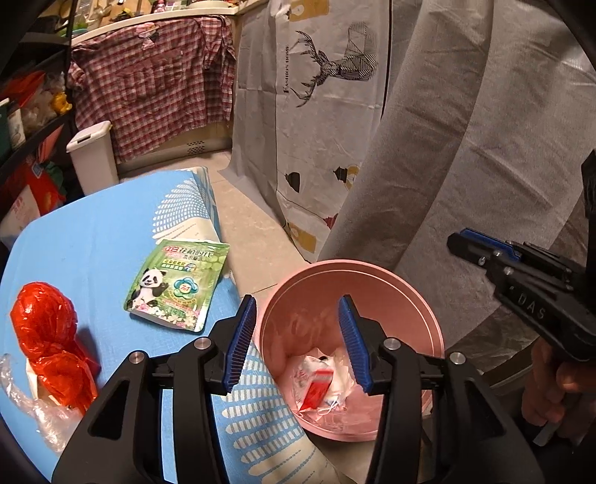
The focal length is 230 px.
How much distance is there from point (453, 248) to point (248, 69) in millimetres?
919

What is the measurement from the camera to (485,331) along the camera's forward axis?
0.230m

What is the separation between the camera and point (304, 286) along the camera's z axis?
1.070ft

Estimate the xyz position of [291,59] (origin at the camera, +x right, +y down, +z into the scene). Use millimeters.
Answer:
(-15, -403, 387)

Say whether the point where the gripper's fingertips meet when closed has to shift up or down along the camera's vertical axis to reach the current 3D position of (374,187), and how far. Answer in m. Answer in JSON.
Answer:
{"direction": "up", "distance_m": 0.119}

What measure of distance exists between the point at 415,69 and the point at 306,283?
348 mm

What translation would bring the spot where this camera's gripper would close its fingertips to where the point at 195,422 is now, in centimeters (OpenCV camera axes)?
(-2.6, 1.2, -9.0)

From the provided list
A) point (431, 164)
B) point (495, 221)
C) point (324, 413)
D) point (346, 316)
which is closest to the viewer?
point (346, 316)

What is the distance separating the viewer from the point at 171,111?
832 mm

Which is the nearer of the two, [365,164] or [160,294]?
[160,294]

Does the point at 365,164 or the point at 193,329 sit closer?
the point at 193,329

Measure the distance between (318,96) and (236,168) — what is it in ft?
2.244

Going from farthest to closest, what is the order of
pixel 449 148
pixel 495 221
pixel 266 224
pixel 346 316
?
pixel 266 224, pixel 449 148, pixel 495 221, pixel 346 316

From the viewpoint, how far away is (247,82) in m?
0.717

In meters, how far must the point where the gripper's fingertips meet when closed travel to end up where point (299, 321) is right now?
0.256

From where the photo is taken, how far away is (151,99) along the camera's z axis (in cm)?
73.7

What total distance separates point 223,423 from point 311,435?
0.290ft

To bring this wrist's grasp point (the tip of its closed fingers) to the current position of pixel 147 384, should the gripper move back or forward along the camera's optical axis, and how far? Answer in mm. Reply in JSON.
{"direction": "back", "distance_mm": 79}

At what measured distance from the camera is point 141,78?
0.634m

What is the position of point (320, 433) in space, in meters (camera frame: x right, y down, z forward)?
(0.021, 0.183, 0.162)

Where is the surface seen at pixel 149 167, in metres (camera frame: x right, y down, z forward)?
(-0.802, -0.404, 0.999)

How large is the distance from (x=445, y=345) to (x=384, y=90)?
0.436 meters

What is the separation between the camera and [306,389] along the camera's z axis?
13.46 inches

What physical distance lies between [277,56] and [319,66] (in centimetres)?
16.5

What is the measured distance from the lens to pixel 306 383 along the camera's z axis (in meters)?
0.347

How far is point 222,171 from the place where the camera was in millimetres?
1029

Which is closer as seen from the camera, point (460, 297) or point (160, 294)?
point (160, 294)
